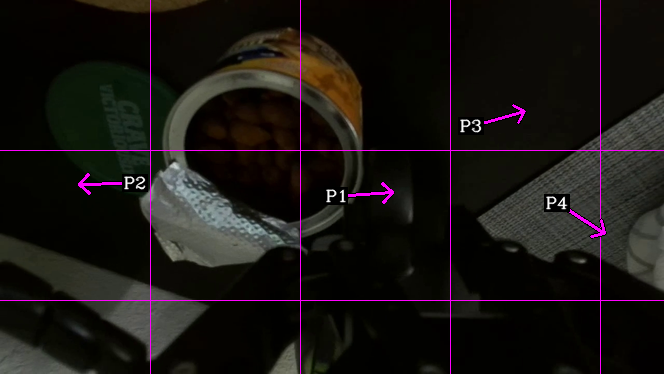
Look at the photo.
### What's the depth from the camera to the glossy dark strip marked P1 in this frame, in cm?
14.1

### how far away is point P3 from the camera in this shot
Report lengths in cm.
20.7

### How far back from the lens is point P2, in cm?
25.9

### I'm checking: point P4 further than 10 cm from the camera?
yes

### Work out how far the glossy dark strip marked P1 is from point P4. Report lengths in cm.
19.5

